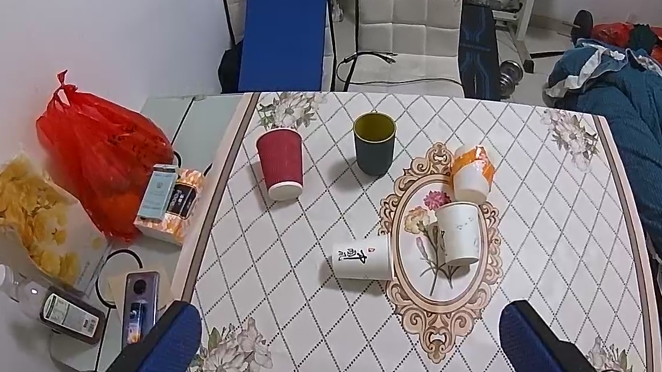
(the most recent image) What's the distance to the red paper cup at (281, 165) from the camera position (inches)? 24.1 inches.
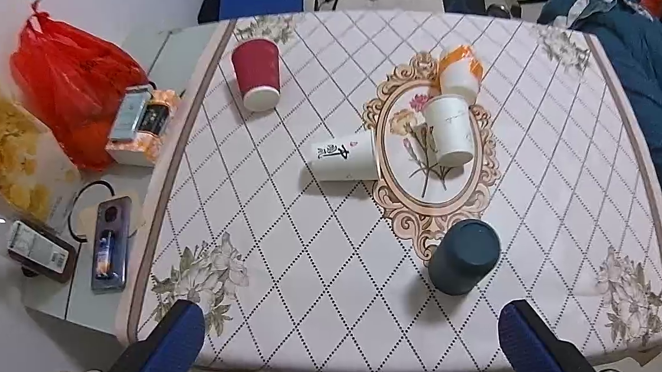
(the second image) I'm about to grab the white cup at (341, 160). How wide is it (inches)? 2.3 inches.
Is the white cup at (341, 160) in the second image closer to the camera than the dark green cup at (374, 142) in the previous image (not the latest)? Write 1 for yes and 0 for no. 1
